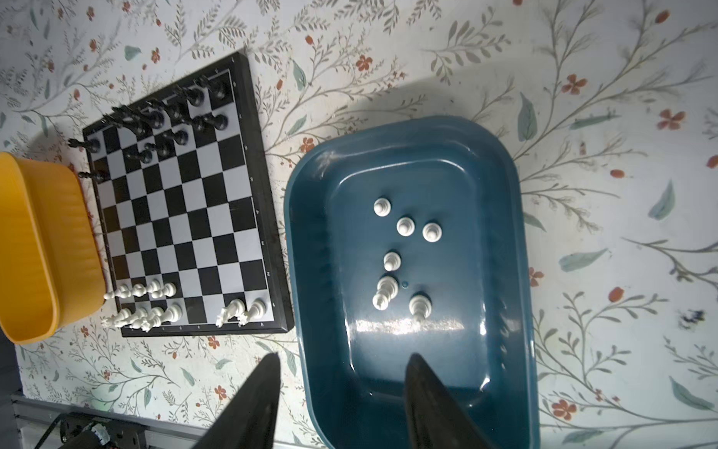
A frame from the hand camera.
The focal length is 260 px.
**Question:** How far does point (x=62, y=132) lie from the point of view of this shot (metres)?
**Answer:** Approximately 0.378 m.

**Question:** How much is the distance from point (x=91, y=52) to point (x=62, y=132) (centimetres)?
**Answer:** Somewhere around 13.3 cm.

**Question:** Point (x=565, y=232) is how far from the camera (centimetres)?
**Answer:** Around 21.2 cm.

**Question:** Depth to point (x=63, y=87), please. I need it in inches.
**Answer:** About 14.4 in from the camera.

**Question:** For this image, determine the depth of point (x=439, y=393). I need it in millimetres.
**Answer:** I'd estimate 74 mm.

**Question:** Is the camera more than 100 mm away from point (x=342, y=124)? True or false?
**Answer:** true

